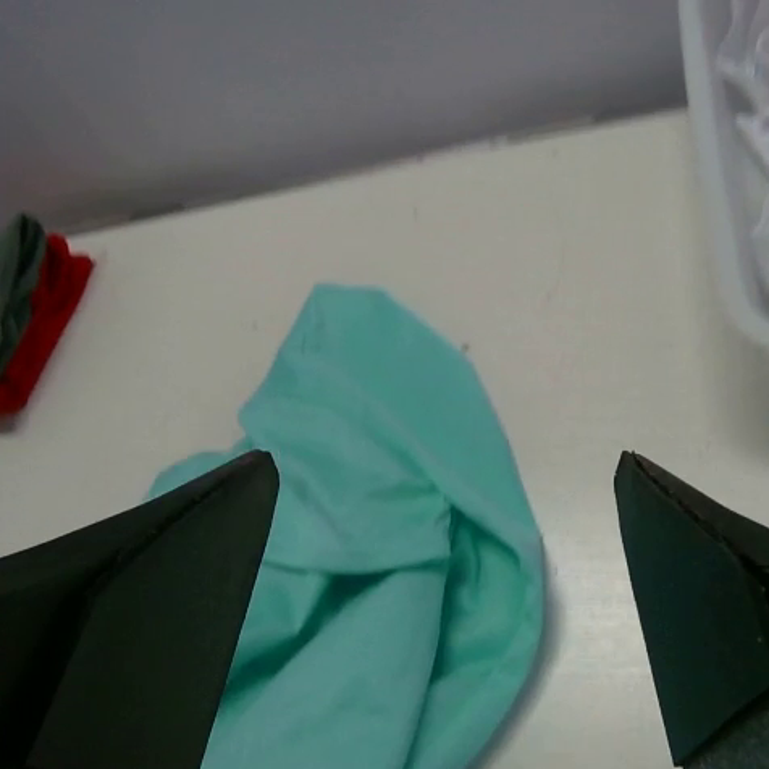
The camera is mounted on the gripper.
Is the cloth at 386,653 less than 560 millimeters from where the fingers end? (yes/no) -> yes
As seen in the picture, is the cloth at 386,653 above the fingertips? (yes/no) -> no
